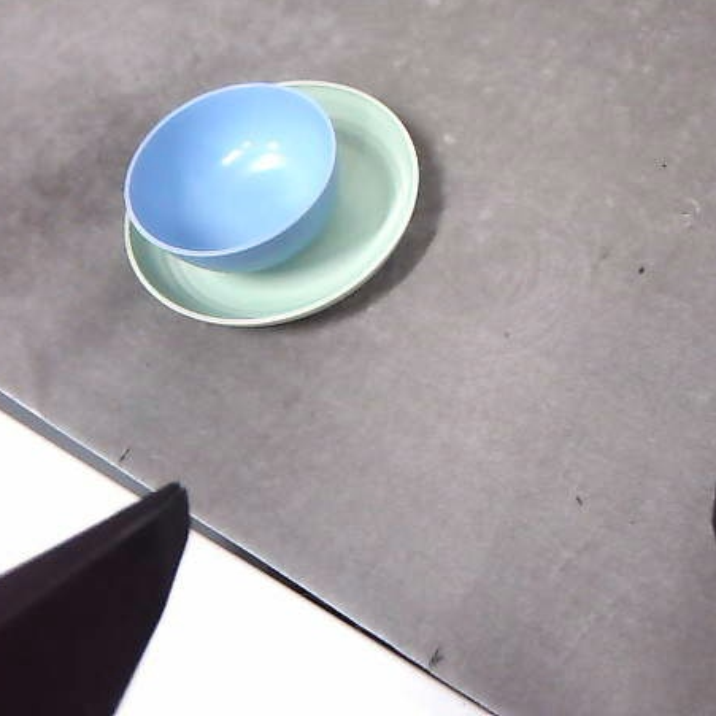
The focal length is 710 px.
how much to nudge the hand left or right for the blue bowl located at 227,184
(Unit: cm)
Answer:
15 centimetres left
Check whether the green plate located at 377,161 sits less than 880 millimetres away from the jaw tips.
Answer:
yes
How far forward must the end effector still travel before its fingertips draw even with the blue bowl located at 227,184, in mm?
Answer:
around 395 millimetres
